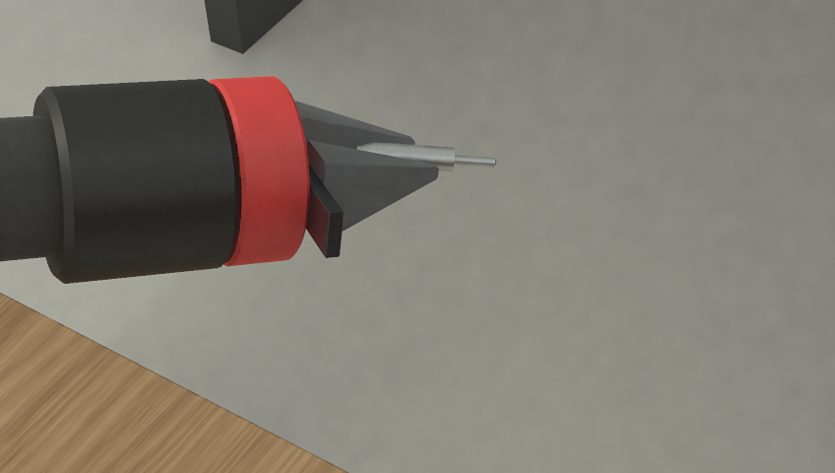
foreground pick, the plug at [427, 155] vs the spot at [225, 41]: the plug at [427, 155]
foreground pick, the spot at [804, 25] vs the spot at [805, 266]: the spot at [805, 266]
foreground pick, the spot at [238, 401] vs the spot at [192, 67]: the spot at [238, 401]
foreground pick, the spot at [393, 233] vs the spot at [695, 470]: the spot at [695, 470]
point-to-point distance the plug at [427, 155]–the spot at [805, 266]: 1.80 m
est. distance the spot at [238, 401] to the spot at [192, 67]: 0.79 m
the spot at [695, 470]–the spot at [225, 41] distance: 1.21 m
